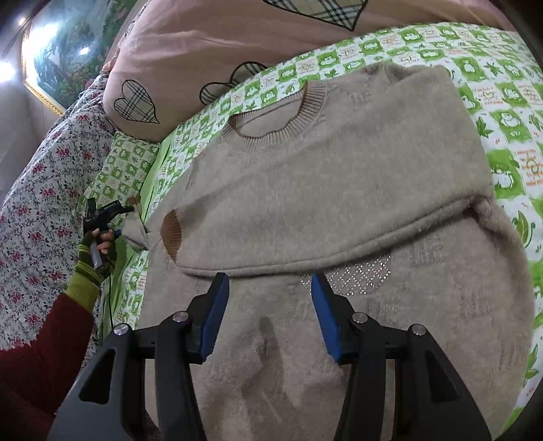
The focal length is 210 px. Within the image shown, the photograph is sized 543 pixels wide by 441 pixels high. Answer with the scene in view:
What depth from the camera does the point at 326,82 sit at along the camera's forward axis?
228 mm

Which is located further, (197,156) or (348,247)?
(197,156)

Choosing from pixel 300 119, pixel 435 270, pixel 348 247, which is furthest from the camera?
pixel 300 119

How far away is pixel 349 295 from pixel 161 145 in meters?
0.752

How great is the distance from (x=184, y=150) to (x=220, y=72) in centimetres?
21.2

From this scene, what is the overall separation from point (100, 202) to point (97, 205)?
2.0cm

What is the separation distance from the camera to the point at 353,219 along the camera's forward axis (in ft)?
0.521

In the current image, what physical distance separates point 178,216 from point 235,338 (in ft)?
0.663

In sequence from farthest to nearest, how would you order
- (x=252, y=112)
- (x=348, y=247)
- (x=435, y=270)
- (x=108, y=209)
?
1. (x=108, y=209)
2. (x=252, y=112)
3. (x=348, y=247)
4. (x=435, y=270)

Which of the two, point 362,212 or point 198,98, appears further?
point 198,98

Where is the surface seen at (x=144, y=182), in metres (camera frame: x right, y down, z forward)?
(-0.451, -0.153, 0.644)

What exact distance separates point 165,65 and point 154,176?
0.332 meters

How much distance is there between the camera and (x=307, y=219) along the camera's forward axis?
19.0cm

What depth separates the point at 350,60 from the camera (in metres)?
0.243

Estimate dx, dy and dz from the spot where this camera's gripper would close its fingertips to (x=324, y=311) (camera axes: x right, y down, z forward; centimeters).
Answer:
(2.5, 0.5, -3.7)

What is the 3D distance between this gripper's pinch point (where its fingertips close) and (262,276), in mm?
63

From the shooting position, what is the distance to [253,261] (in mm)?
203

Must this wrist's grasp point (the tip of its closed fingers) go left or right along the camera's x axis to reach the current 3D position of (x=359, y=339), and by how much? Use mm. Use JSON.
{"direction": "right", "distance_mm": 34}

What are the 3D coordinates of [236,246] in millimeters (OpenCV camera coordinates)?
(-36, 23, 223)

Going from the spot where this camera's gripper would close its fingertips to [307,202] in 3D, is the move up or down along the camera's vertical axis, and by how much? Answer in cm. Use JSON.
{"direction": "up", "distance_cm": 5.8}

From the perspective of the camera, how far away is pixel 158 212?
41.2 cm

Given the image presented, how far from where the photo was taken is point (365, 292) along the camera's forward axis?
12.7cm

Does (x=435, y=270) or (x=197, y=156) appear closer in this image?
(x=435, y=270)

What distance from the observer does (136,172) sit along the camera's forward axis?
2.085 ft

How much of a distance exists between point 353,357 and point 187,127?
2.075 ft

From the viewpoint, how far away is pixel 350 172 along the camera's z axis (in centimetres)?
18.3

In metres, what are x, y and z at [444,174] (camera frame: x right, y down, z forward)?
(0.127, -0.037, 0.109)
